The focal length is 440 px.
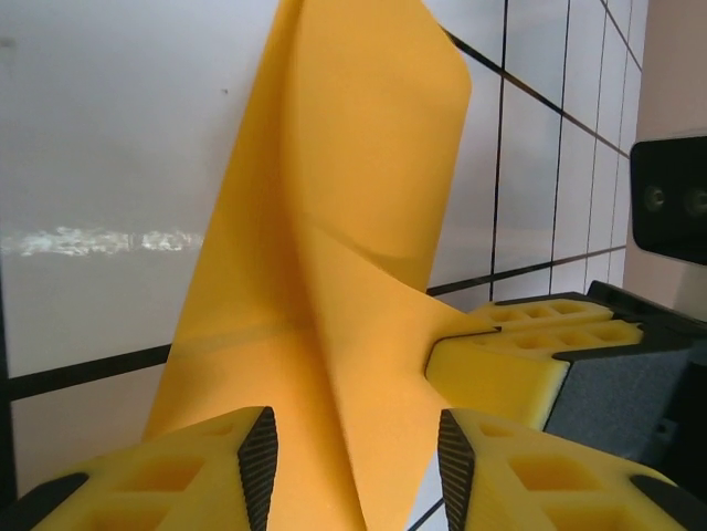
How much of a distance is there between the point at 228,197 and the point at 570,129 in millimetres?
284

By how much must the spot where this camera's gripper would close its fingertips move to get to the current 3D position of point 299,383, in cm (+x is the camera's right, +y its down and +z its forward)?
(-1.6, -0.1, 3.1)

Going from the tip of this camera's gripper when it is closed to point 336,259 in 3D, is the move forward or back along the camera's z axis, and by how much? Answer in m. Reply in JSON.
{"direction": "forward", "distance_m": 0.034}

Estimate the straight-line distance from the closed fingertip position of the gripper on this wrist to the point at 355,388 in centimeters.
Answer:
4.2

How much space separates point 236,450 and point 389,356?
0.074 m

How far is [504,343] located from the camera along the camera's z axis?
0.134m

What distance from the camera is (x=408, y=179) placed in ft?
0.513

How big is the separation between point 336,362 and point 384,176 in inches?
2.46

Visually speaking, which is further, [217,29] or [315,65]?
[315,65]

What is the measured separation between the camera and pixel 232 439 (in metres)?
0.075

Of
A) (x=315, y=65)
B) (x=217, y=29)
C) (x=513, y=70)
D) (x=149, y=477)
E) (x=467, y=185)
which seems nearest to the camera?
(x=149, y=477)

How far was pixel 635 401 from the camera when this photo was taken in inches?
4.77

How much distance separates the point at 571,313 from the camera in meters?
0.149

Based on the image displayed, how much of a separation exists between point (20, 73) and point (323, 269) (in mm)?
78

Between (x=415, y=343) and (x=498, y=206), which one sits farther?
(x=498, y=206)

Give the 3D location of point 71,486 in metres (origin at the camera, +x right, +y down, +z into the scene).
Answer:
(-0.040, 0.031, 0.061)

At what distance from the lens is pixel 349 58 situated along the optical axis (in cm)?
12.8

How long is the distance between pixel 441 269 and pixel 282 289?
8.5 centimetres

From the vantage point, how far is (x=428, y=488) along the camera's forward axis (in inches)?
7.50

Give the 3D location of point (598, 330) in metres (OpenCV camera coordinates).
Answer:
(0.077, 0.019, 0.136)

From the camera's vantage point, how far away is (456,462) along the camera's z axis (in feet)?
0.274

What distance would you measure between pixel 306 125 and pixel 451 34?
9.1cm

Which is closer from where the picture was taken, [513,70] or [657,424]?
[657,424]

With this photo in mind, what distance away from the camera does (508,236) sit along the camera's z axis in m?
0.233

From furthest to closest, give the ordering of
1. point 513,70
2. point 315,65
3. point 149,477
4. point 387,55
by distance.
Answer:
point 513,70 > point 387,55 > point 315,65 > point 149,477

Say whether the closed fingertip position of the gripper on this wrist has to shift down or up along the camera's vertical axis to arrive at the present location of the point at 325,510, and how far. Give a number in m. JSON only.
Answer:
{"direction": "down", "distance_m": 0.043}

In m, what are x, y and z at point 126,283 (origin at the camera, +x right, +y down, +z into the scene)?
(-0.045, 0.003, 0.086)
